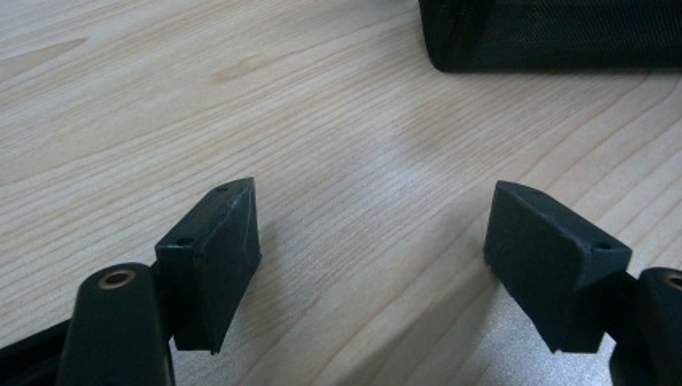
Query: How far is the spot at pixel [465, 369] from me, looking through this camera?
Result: 8.9 cm
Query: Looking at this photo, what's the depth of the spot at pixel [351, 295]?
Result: 9.8 cm
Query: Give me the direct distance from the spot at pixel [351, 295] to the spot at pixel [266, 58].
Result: 10.0 cm
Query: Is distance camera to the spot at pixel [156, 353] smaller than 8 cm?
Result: yes
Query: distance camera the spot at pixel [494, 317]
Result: 9.5 cm
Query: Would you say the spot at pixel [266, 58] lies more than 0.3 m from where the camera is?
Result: no
